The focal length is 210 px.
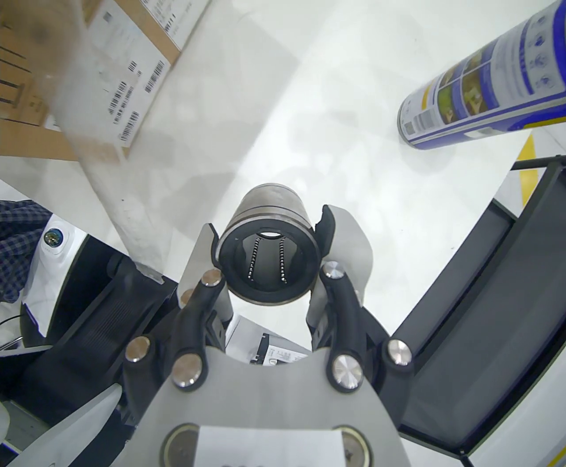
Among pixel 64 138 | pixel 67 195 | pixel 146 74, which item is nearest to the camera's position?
pixel 64 138

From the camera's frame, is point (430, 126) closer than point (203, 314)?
No

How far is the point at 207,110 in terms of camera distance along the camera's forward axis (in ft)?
0.74

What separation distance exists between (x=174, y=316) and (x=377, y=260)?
23.4 cm

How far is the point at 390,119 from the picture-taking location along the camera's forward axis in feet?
0.72

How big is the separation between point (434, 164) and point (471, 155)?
0.152ft

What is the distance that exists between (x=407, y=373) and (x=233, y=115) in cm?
24.7

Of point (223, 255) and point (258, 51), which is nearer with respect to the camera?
point (223, 255)

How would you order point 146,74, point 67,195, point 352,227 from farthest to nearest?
point 67,195 > point 146,74 > point 352,227

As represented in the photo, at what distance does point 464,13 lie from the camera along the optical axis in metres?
0.20

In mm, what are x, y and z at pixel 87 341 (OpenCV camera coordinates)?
(-468, 294, 495)

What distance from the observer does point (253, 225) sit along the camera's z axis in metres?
0.09

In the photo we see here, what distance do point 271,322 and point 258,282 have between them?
190 millimetres

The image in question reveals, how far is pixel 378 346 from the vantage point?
0.07 m

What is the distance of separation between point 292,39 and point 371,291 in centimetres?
29.8

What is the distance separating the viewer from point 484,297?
46.4 centimetres

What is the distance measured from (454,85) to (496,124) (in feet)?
0.14

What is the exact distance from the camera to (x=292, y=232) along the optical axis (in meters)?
0.10

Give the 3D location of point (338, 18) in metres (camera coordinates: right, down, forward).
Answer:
(0.066, -0.213, 0.204)

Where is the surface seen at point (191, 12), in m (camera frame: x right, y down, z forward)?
(-0.080, -0.202, 0.187)

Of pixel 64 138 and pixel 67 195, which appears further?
pixel 67 195

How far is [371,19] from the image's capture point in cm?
20.3

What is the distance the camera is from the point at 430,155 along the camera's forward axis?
226mm
